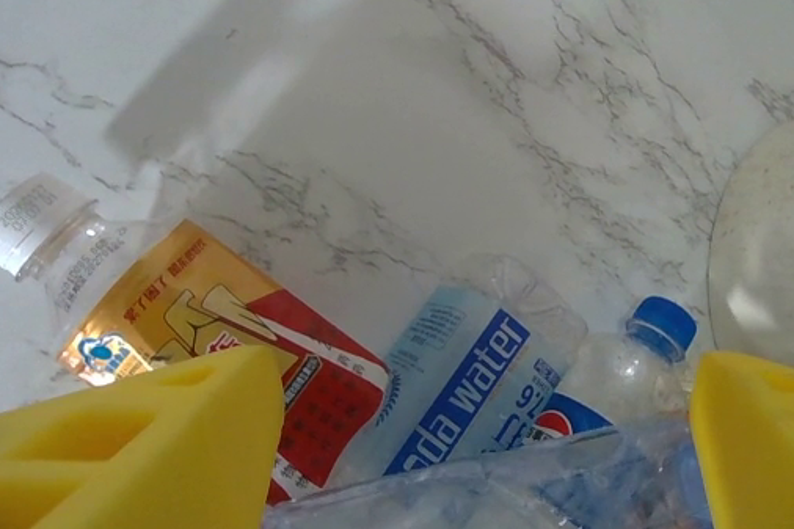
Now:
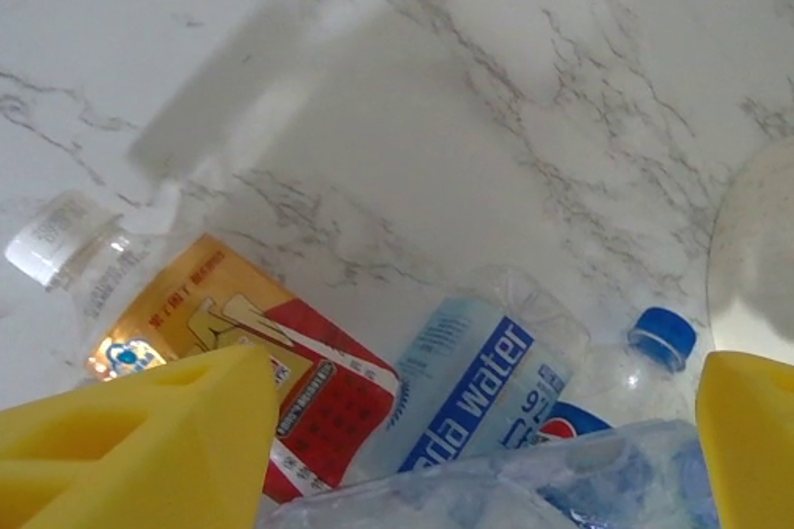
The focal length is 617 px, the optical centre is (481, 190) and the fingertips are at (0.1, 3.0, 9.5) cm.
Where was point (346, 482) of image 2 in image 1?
[332, 482]
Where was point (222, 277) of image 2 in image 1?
[202, 267]
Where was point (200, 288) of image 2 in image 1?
[177, 279]
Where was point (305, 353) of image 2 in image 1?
[289, 348]
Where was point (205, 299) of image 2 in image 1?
[184, 291]
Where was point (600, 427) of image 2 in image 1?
[595, 422]
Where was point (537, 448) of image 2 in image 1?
[530, 448]
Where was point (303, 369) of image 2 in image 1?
[288, 364]
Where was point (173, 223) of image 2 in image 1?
[153, 208]
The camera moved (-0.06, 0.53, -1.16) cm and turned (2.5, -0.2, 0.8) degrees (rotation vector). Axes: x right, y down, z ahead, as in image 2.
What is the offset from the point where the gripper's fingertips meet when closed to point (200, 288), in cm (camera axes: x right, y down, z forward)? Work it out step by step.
Same point in image 1: (177, 279)
Lens distortion: small
With the camera's turn undone = (177, 279) rotated by (-2.5, 0.2, -0.8) degrees = (179, 311)
Parallax in y = 311 - 288 = 23 px
Pixels from centre = 311 - 190 = 121 px
Depth = (focal length * move down - pixels from centre * move ahead) / parallax = (617 * 0.53 - 121 * (-1.16)) / 23 = (327.01 - (-140.36)) / 23 = 467.37 / 23 = 20.3 cm
Right of the camera = (x - centre x) * depth / focal length = (200 - 481) * 20.3 / 617 = -9.2 cm
Down from the camera = (y - centre y) * depth / focal length = (288 - 190) * 20.3 / 617 = 3.2 cm
Offset = (right, down, depth) - fingertips = (-9.2, 3.2, 20.3) - (0.1, 3.0, 9.5) = (-9.3, 0.2, 10.8) cm
Is that point where the fingertips would close? no
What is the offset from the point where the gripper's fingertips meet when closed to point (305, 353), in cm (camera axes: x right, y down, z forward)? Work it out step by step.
Same point in image 1: (289, 348)
Lens distortion: small
With the camera's turn undone = (289, 348) rotated by (-2.5, 0.2, -0.8) degrees = (291, 380)
Parallax in y = 380 - 353 = 27 px
Pixels from centre = 380 - 190 = 190 px
Depth = (focal length * move down - pixels from centre * move ahead) / parallax = (617 * 0.53 - 190 * (-1.16)) / 27 = (327.01 - (-220.4)) / 27 = 547.41 / 27 = 20.3 cm
Right of the camera = (x - centre x) * depth / focal length = (305 - 481) * 20.3 / 617 = -5.8 cm
Down from the camera = (y - centre y) * depth / focal length = (353 - 190) * 20.3 / 617 = 5.4 cm
Offset = (right, down, depth) - fingertips = (-5.8, 5.4, 20.3) - (0.1, 3.0, 9.5) = (-5.9, 2.4, 10.8) cm
Is that point where the fingertips would close? no
